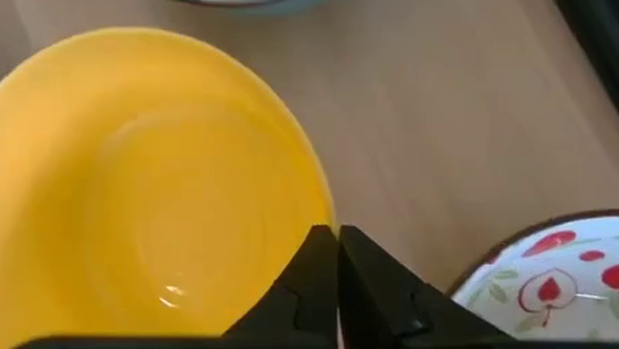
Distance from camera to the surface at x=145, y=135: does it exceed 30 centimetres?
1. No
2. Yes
1
